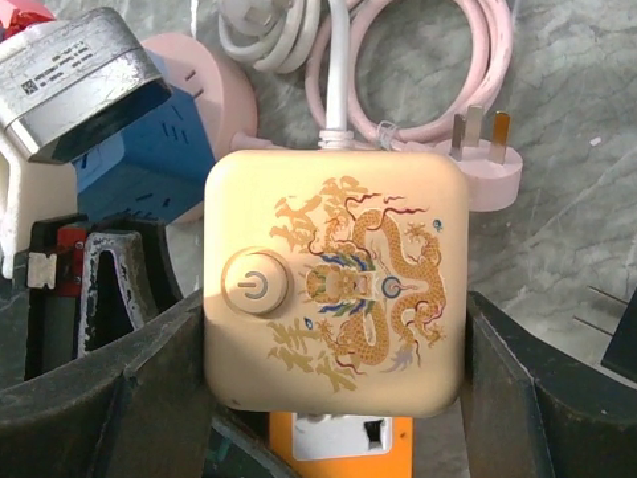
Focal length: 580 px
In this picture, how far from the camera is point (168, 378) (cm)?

about 11.0 cm

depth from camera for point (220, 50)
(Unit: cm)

about 33.7 cm

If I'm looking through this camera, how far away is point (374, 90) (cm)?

about 28.1 cm

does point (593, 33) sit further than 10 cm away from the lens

yes

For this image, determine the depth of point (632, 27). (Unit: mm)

about 222 mm

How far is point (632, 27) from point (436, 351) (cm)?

about 18.4 cm

